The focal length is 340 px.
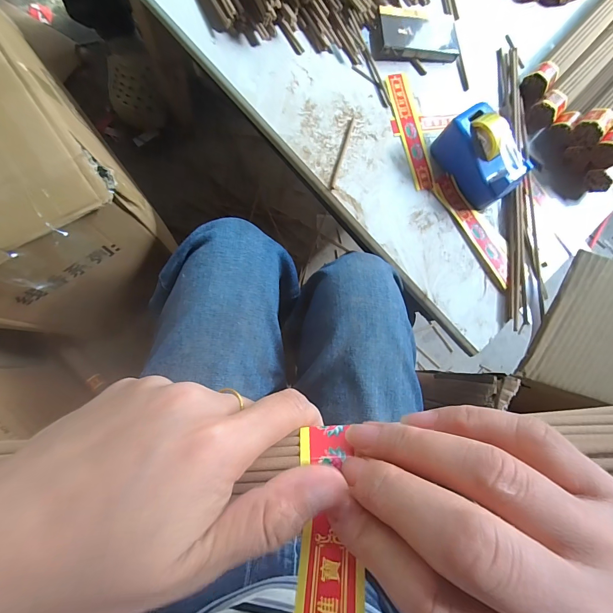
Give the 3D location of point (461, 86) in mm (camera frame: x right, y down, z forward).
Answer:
(195, -277, 422)

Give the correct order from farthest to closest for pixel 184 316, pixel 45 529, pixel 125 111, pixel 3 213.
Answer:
pixel 125 111
pixel 3 213
pixel 184 316
pixel 45 529

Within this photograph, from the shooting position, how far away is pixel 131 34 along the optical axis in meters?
0.718

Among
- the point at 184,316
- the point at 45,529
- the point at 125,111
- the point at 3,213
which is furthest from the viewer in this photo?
the point at 125,111

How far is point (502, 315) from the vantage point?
0.385 metres

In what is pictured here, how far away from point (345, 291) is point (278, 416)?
22.5 cm

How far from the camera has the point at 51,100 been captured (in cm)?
41.6

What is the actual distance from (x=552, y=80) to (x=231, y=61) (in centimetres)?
39.2

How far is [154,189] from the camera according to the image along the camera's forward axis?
0.799 meters

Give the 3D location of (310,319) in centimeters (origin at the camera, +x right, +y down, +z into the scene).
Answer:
(0.5, 1.6, 38.7)

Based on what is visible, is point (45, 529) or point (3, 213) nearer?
point (45, 529)

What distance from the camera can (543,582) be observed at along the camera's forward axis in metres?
0.082

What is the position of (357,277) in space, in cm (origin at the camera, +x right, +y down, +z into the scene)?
(5.3, -3.0, 34.9)

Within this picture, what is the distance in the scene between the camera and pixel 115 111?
31.17 inches

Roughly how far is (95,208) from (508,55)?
1.809 ft

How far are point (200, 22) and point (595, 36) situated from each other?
498 millimetres

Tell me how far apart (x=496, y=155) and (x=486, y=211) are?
2.65 inches

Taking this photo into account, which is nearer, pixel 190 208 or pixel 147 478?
pixel 147 478

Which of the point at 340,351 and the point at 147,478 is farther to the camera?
the point at 340,351

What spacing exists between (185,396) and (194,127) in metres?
0.839

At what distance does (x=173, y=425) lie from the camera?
0.118 m

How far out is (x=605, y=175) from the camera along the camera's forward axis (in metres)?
0.392

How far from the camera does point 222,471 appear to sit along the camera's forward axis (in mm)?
114
